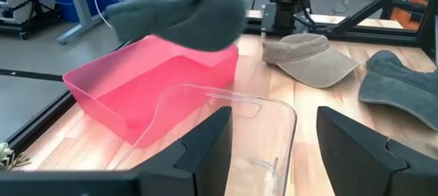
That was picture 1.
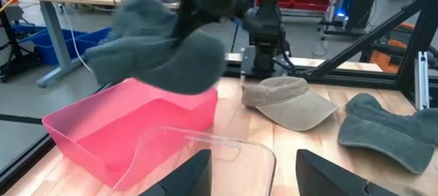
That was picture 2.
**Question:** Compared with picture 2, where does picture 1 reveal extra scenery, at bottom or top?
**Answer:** Bottom

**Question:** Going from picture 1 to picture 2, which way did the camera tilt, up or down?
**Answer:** Up

